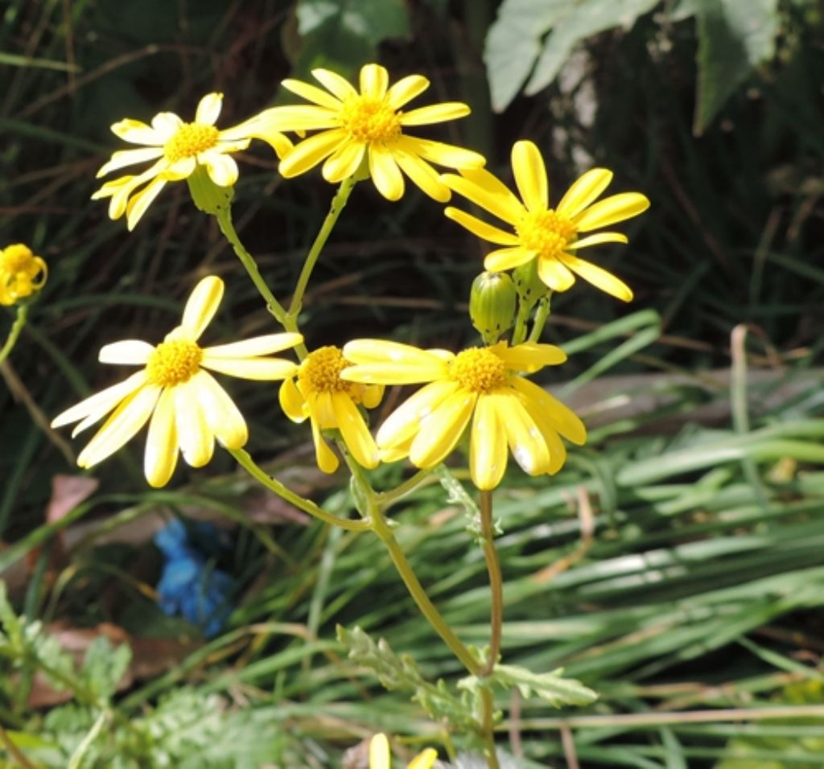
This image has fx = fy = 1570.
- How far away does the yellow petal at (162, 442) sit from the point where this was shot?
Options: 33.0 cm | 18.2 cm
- 18.2 cm
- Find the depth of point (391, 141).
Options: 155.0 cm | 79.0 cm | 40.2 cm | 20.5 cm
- 20.5 cm
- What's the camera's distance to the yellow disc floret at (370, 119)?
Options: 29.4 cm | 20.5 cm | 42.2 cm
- 20.5 cm
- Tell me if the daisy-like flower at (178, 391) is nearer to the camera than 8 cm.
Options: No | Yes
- No
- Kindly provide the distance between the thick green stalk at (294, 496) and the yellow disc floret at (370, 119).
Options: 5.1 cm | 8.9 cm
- 5.1 cm
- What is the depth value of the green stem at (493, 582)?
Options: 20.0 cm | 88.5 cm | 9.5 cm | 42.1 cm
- 20.0 cm
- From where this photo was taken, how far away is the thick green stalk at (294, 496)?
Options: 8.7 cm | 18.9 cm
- 18.9 cm
